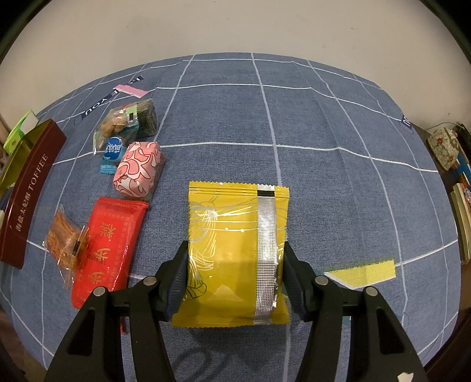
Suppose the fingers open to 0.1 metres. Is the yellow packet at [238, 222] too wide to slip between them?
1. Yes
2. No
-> 2.
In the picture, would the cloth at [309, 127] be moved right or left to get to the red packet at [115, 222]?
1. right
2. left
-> 2.
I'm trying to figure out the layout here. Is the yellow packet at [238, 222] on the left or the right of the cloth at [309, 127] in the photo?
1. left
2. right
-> 1.
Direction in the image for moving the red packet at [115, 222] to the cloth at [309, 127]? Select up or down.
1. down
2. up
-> 2.
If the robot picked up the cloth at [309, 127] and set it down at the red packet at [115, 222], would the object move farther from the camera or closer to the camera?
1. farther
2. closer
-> 2.
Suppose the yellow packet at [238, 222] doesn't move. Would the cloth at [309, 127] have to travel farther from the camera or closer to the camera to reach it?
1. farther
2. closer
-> 2.
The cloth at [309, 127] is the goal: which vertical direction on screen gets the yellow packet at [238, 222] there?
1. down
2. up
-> 2.
